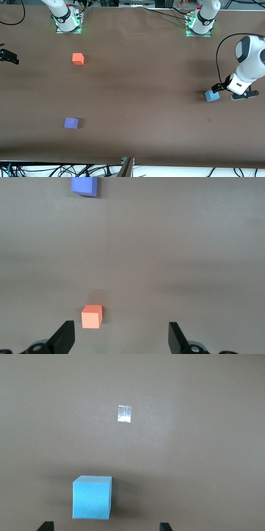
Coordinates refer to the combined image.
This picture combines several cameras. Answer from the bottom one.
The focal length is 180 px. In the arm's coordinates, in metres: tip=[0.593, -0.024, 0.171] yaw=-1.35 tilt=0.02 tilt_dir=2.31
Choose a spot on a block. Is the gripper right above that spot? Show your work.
Block: at (92, 497)
Going straight down, the gripper lands at: (115, 480)
Gap right in the picture ≈ -0.035 m
Gap up in the picture ≈ -0.011 m
Picture right, in the arm's axes = (cos(yaw), sin(yaw)) = (cos(-1.35), sin(-1.35)) = (0.219, -0.976)
Picture up, in the arm's axes = (-sin(yaw), cos(yaw)) = (0.976, 0.219)
Move = gap right × picture right + gap up × picture up = -0.035 × (0.219, -0.976) + (-0.011) × (0.976, 0.219) = (-0.018, 0.032) m
Goal = tip + move = (0.593, -0.024) + (-0.018, 0.032) = (0.575, 0.008) m
Distance to move = √((-0.018)² + 0.032²) = 0.037 m
Lined up (within 0.02 m)? 0.037 ≥ 0.02, so no
